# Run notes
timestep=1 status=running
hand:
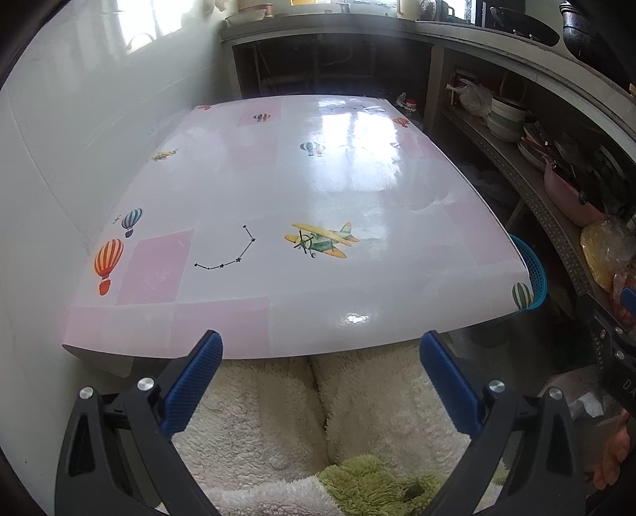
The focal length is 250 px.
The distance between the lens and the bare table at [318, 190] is 10.8 in.
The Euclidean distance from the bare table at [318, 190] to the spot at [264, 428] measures 9.8 in.
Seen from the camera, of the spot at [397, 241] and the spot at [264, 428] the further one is the spot at [397, 241].
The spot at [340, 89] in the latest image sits 47.0 in from the camera.
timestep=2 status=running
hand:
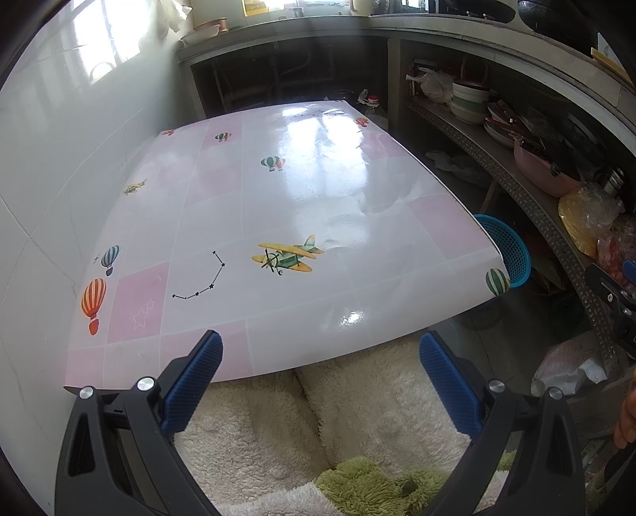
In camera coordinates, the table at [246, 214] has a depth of 10.9 in.
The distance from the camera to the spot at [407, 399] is 6.6 in.
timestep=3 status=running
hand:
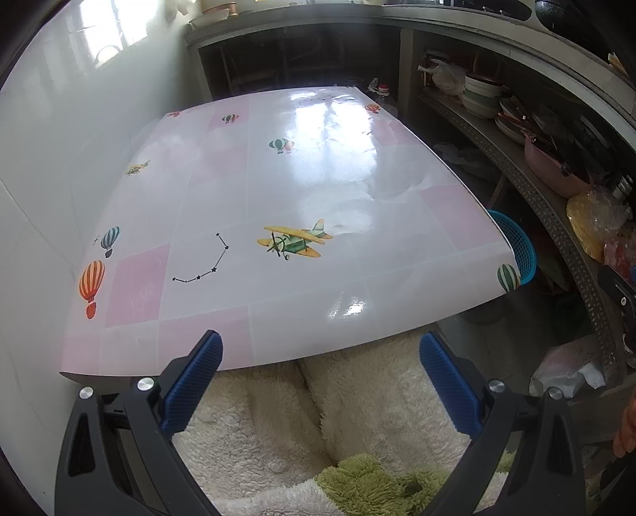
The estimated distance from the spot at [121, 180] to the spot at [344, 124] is 17.2 in.
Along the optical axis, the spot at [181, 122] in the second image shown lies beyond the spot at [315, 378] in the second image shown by 22.7 in.
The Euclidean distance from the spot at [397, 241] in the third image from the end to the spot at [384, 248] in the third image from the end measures 0.6 in.
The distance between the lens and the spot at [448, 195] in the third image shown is 9.6 in.
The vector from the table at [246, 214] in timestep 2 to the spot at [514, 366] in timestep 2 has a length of 31.2 in.
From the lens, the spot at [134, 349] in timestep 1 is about 6.6 in away.
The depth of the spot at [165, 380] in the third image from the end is 2.7 in.
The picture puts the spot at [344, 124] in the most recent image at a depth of 13.9 in.
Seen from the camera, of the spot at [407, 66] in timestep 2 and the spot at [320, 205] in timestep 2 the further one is the spot at [407, 66] in timestep 2.
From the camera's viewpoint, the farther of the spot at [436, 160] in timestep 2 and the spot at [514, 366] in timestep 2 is the spot at [436, 160] in timestep 2.
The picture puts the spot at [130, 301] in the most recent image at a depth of 7.8 in.
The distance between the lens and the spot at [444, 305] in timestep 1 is 7.1 in.
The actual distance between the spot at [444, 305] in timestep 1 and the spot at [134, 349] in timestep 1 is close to 10.8 in.
